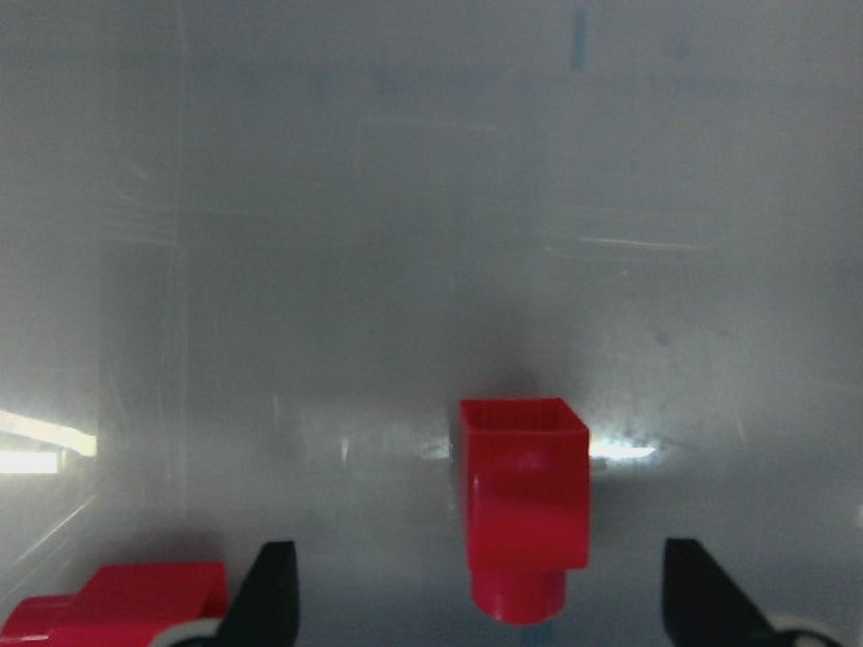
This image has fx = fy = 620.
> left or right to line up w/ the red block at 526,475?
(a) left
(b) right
b
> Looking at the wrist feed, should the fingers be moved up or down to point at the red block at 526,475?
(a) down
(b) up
b
